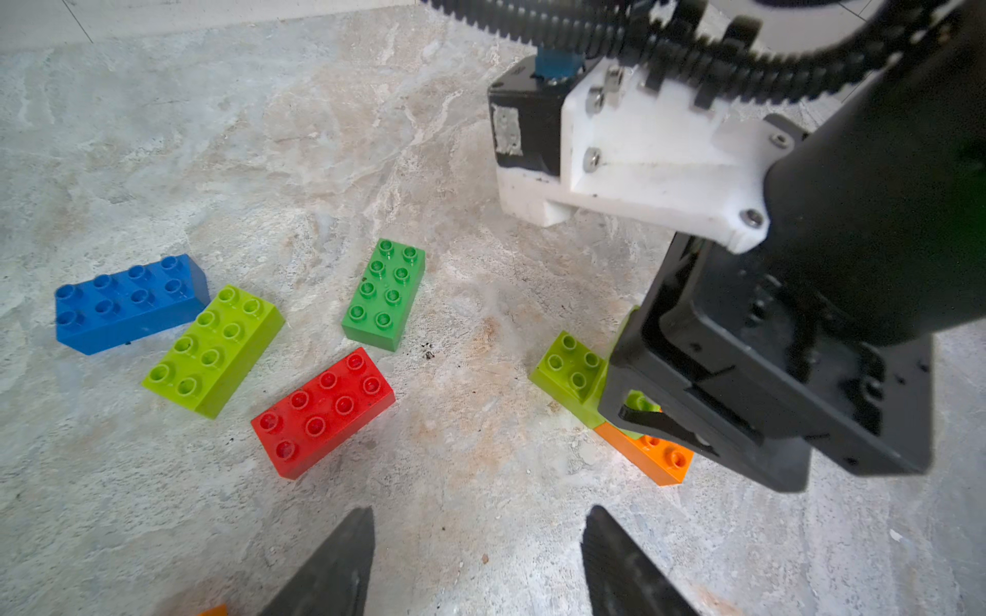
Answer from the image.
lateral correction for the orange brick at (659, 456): right
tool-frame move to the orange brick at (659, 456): right 9.5 cm / down 5.3 cm / forward 7.0 cm
